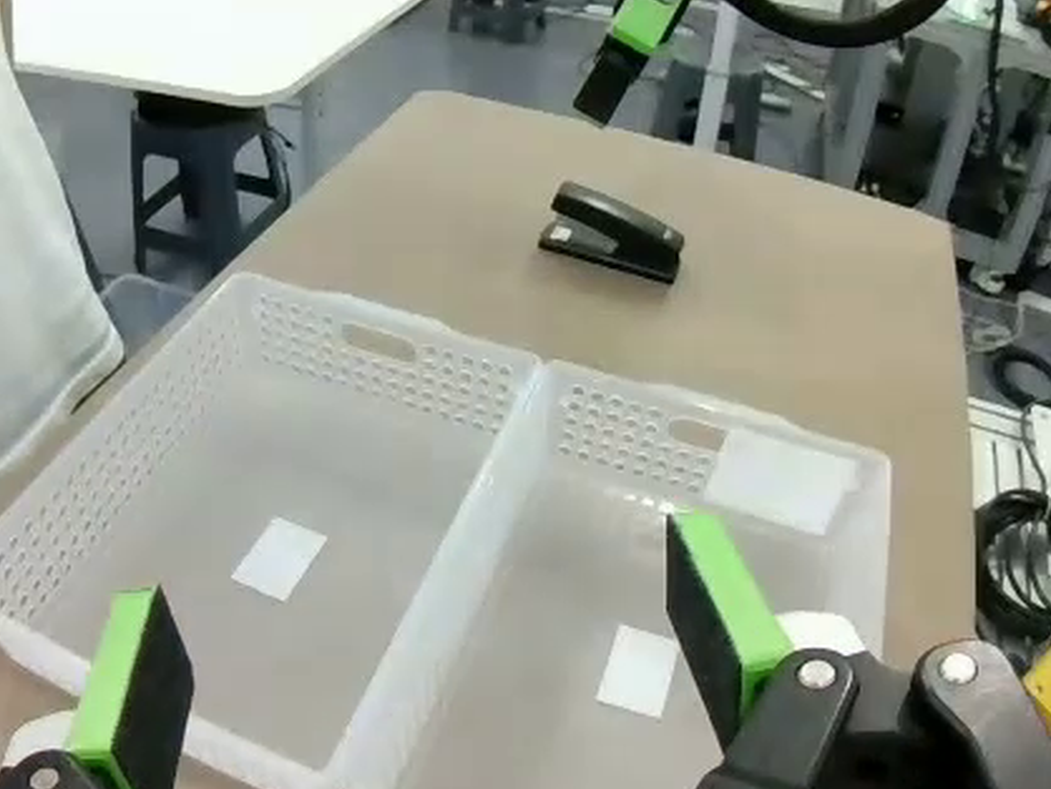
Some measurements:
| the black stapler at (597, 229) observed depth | 73 cm |
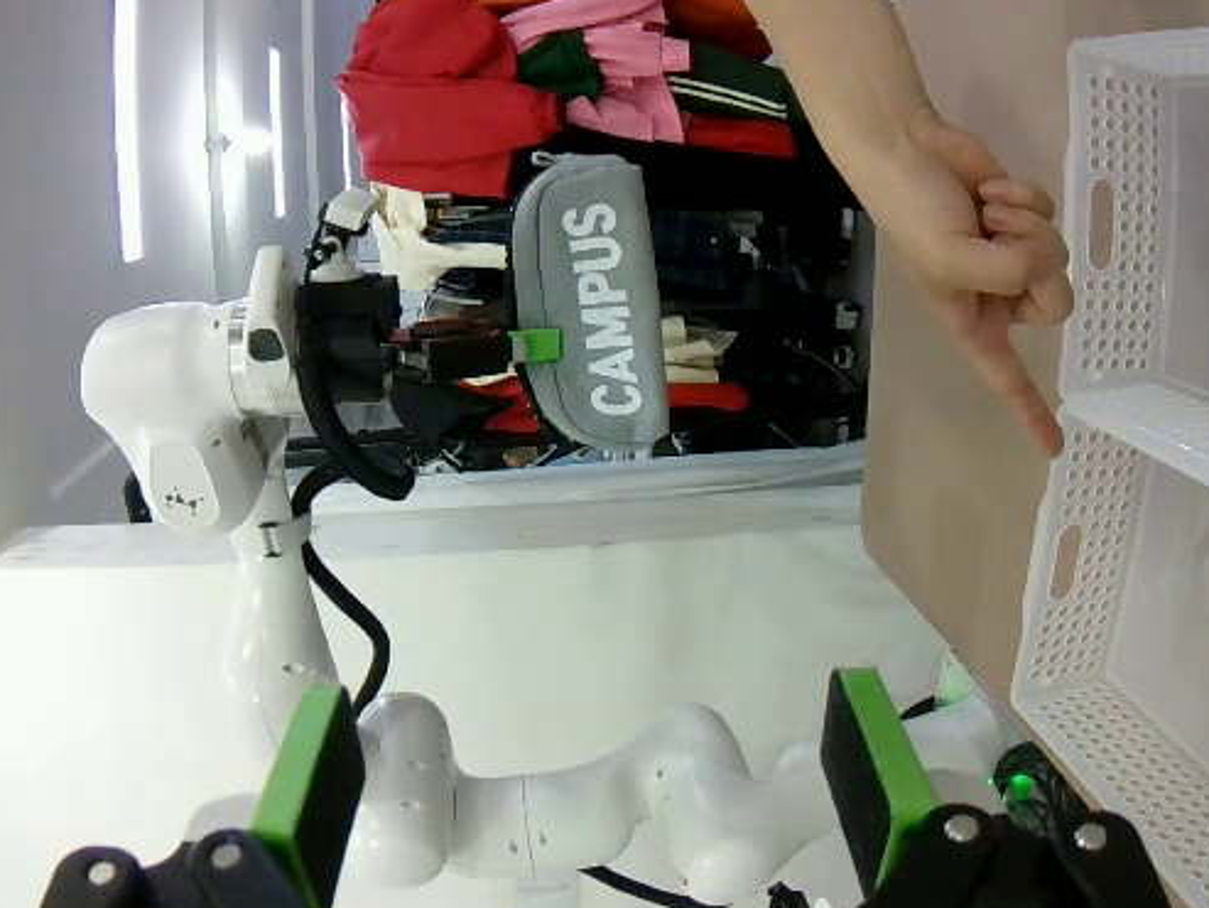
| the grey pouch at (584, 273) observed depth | 60 cm |
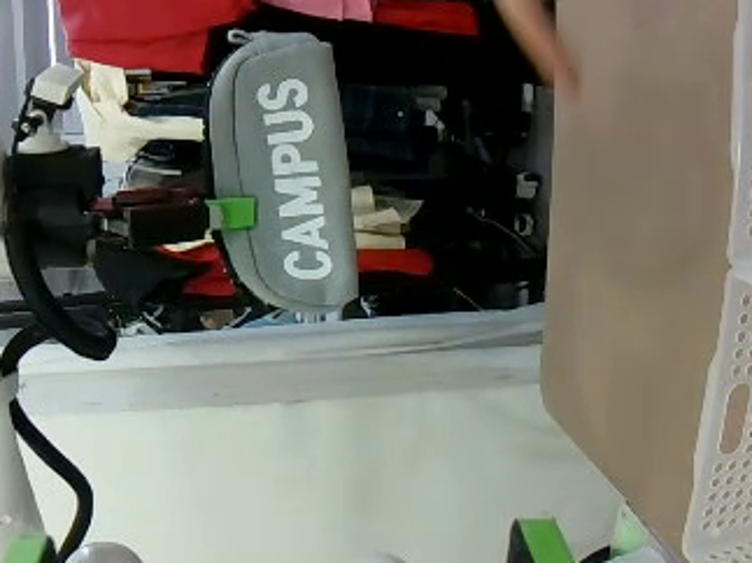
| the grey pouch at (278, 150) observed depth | 60 cm |
